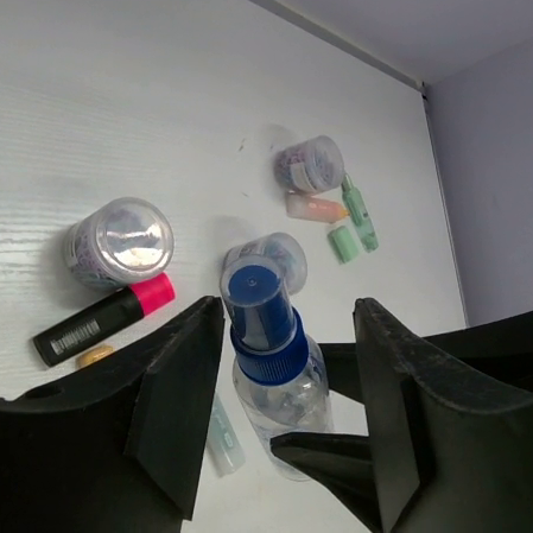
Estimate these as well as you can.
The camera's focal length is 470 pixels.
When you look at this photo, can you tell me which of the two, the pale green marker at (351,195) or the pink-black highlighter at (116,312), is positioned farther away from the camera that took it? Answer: pale green marker
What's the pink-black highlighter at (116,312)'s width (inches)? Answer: 1
